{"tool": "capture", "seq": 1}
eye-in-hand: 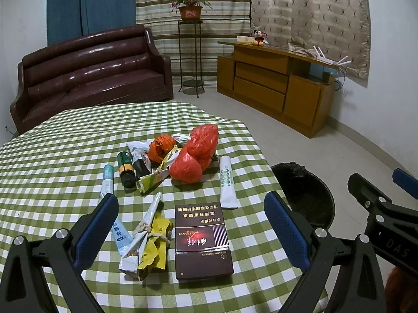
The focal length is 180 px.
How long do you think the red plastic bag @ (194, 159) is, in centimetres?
around 7.6 centimeters
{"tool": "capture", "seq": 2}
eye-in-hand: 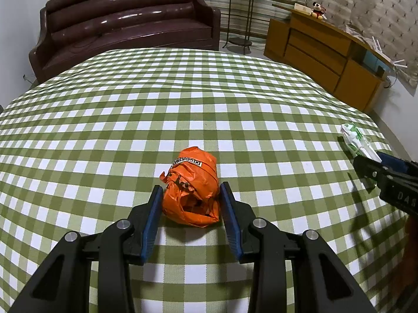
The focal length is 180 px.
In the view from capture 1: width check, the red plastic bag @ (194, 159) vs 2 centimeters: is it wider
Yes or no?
yes
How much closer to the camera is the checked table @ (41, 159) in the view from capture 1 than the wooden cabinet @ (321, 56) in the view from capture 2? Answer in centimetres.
78.5 centimeters
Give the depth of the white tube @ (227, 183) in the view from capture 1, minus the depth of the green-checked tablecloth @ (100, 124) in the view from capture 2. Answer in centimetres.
3.2 centimeters
